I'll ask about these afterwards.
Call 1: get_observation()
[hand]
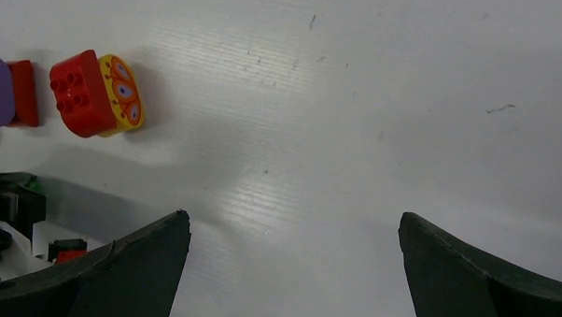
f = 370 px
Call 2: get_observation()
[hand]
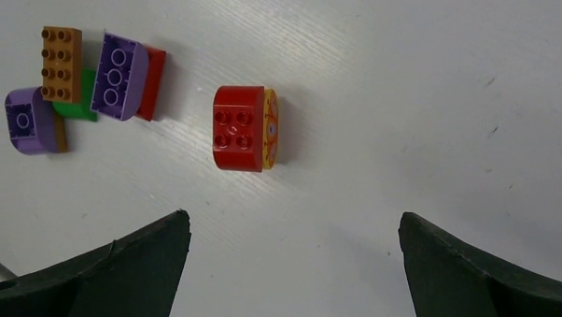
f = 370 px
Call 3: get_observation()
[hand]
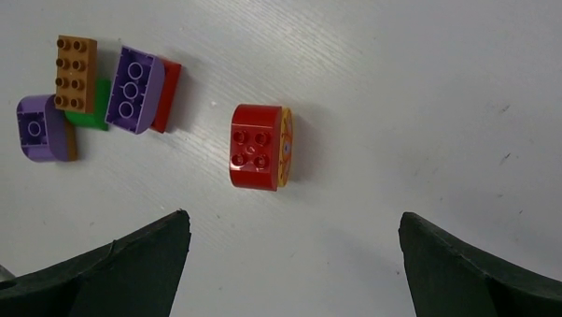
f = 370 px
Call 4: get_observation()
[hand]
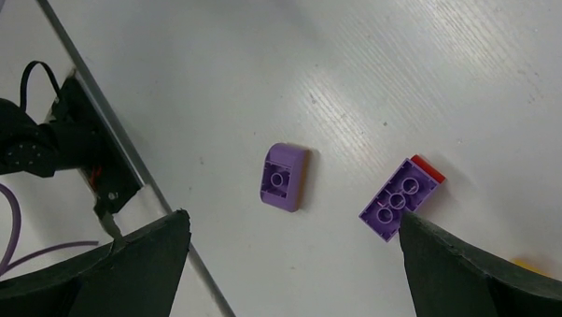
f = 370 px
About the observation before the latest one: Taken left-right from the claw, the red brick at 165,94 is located 0.114 metres to the left.
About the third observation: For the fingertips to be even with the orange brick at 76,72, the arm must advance 0.184 metres.
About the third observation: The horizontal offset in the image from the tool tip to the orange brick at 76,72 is 0.193 metres to the left.
